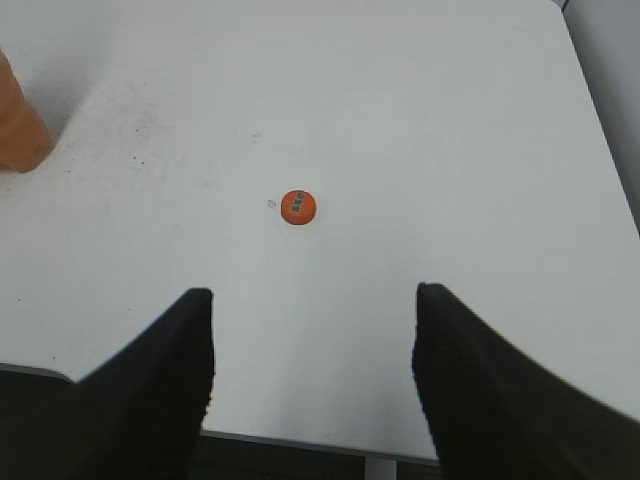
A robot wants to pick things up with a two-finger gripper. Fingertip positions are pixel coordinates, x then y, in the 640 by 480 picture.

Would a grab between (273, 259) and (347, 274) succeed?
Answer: No

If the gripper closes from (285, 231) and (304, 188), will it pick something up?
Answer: Yes

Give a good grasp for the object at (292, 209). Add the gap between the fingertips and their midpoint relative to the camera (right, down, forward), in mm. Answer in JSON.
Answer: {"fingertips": [[269, 208], [329, 210]], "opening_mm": 50, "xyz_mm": [-19, -10, 409]}

